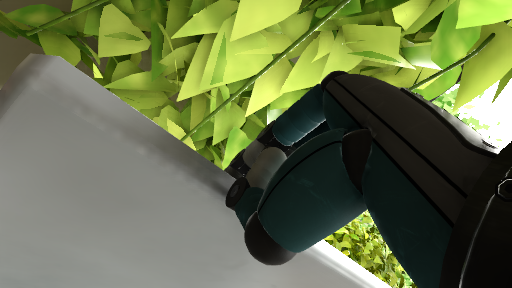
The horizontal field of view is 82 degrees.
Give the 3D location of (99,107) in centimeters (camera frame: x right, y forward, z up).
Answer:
(-5.1, 9.6, 1.2)

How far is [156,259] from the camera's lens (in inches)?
7.20

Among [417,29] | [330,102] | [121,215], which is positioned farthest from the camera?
[417,29]

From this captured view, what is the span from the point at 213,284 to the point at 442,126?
0.648ft

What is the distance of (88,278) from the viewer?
218mm

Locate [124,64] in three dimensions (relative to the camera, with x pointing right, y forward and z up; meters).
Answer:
(-0.151, 0.340, 0.091)

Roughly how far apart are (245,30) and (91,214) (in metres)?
0.22

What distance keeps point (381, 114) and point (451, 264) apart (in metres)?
0.04

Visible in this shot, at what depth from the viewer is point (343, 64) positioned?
1.058 ft

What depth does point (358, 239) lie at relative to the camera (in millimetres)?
1997

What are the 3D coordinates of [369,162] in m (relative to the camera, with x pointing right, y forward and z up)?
(0.027, 0.071, -0.004)

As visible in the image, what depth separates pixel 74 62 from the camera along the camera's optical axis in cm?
33.3

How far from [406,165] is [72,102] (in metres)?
0.10

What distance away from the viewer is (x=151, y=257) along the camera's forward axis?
18.1 cm

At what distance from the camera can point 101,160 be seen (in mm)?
109

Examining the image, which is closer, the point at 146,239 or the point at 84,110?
the point at 84,110

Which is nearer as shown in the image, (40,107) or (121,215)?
(40,107)

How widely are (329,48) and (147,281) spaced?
287 millimetres

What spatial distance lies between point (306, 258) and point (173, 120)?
9.64 inches

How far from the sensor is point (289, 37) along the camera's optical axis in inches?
13.17

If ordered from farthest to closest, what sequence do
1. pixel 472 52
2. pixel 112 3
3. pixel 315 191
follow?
pixel 112 3
pixel 472 52
pixel 315 191

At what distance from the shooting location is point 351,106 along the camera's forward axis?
89 mm

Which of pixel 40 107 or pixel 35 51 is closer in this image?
pixel 40 107
